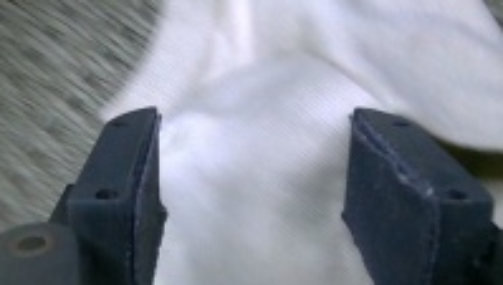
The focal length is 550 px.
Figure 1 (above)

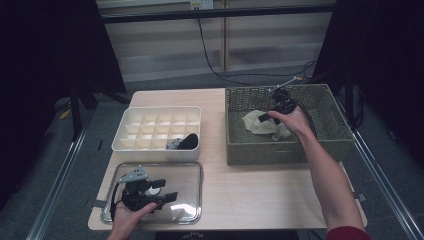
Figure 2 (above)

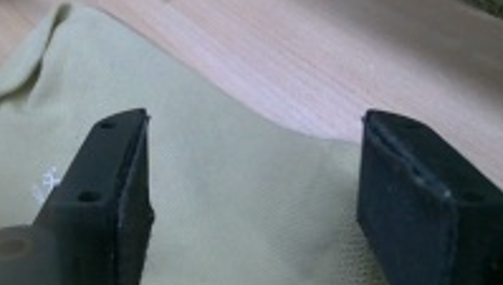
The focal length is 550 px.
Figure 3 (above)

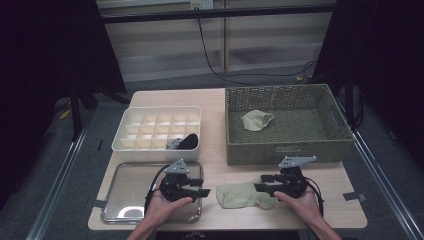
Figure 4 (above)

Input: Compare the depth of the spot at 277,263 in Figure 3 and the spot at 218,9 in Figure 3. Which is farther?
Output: the spot at 218,9 in Figure 3
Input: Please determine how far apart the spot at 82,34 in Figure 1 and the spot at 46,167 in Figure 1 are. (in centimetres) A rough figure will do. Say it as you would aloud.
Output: five centimetres
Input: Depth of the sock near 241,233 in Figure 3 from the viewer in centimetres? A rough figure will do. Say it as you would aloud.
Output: fourteen centimetres
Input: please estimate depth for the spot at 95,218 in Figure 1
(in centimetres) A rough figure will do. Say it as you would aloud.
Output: seven centimetres
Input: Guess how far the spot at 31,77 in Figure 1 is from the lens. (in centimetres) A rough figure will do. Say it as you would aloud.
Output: eighteen centimetres
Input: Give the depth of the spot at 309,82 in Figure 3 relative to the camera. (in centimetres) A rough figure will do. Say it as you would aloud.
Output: sixteen centimetres
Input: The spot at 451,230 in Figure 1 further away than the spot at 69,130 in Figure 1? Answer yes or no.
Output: no
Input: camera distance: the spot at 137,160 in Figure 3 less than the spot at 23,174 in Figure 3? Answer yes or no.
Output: yes
